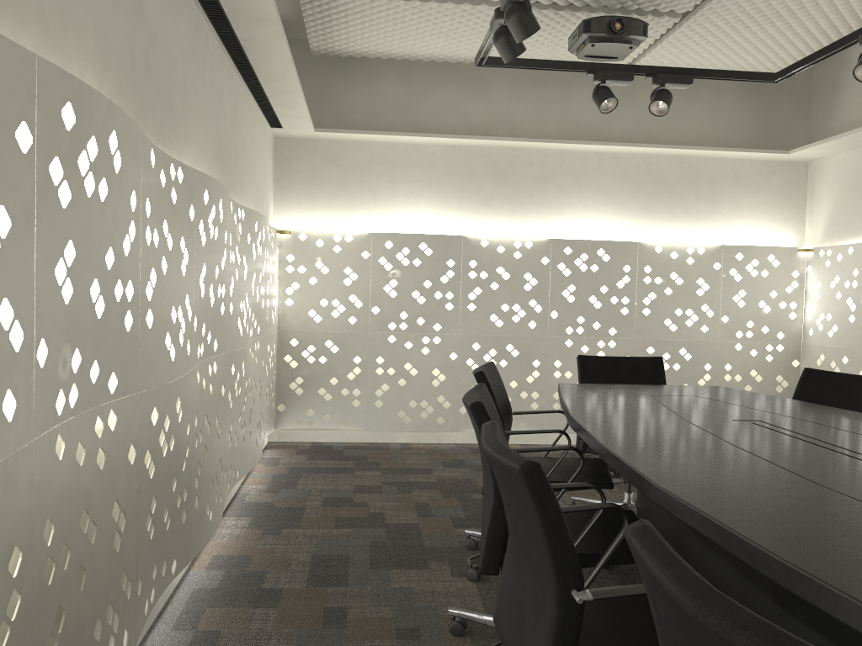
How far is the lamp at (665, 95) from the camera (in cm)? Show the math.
Endpoints: (652, 81), (693, 81)
Actual size ≈ 19.1 cm
Size in the image = 693 - 652 = 41 px
Focal length ≈ 750 px
Depth = focal length · actual size / size in the image = 750 · 19.1 / 41 = 349.4 cm
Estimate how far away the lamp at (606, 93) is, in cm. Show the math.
Endpoints: (607, 70), (607, 113)
Actual size ≈ 19.9 cm
Size in the image = 113 - 70 = 43 px
Depth = focal length · actual size / size in the image = 750 · 19.9 / 43 = 347.1 cm
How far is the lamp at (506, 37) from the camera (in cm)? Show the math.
Endpoints: (495, 8), (523, 52)
Actual size ≈ 19.1 cm
Size in the image = √((523 - 495)² + (52 - 8)²) = 52 px
Depth = focal length · actual size / size in the image = 750 · 19.1 / 52 = 275.5 cm
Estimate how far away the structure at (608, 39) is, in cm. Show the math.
Endpoints: (568, 39), (646, 38)
Actual size ≈ 39.3 cm
Size in the image = √((646 - 568)² + (39 - 38)²) = 78 px
Depth = focal length · actual size / size in the image = 750 · 39.3 / 78 = 377.9 cm
